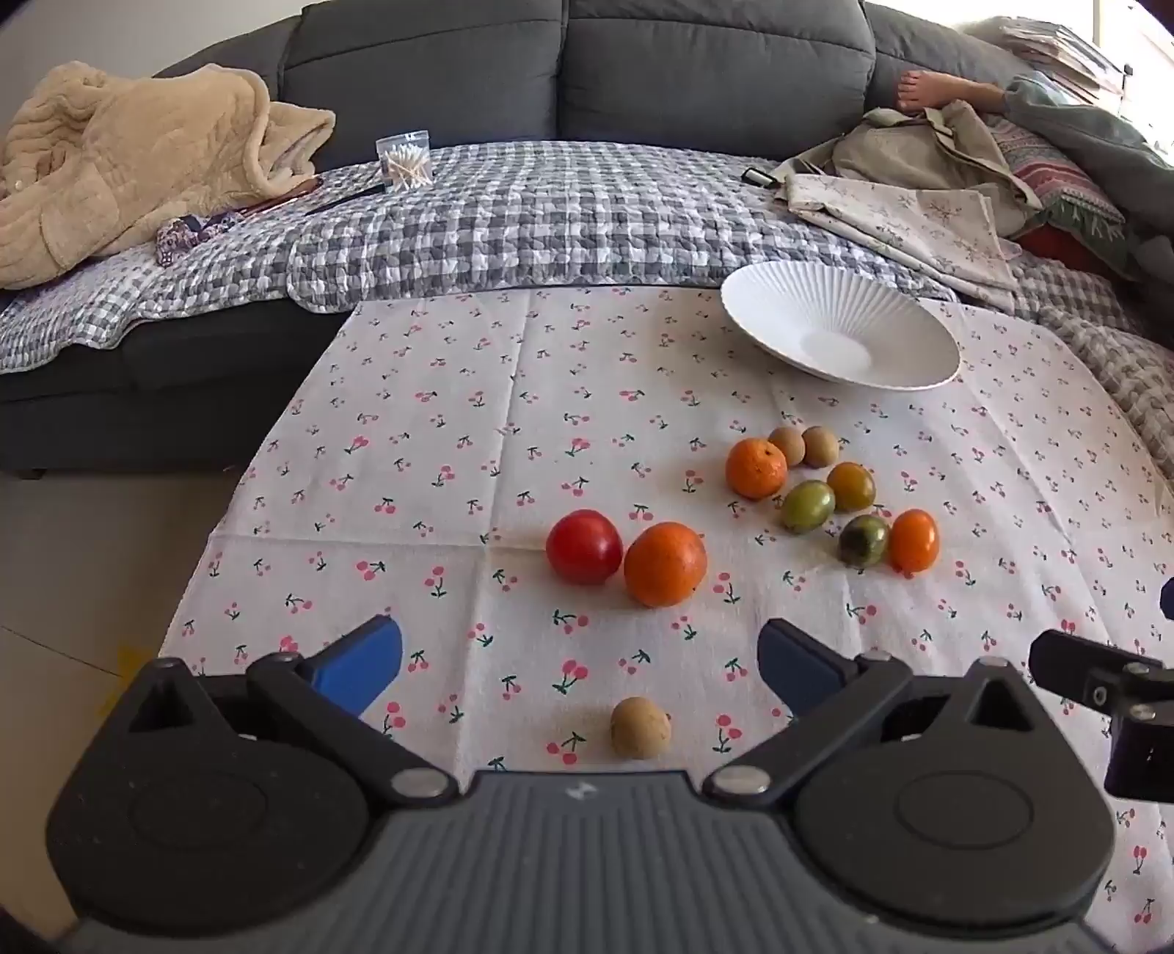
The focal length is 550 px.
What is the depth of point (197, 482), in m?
0.812
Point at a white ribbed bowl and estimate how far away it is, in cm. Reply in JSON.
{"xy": [841, 326], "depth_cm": 45.5}
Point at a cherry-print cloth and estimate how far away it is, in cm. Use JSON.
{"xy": [417, 472], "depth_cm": 34.7}
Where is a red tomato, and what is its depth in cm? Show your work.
Position in the image: (585, 548)
Opposite edges: (557, 521), (611, 575)
Span in the image = sqrt((611 - 557)^2 + (575 - 521)^2) = 76 px
Actual span ≈ 3.8 cm
Distance = focal length * actual span / span in the image = 550 * 3.8 / 76 = 27.5 cm
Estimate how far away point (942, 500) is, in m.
0.314
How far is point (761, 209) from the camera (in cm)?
55.0
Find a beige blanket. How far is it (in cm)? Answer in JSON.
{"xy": [221, 124], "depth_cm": 71.3}
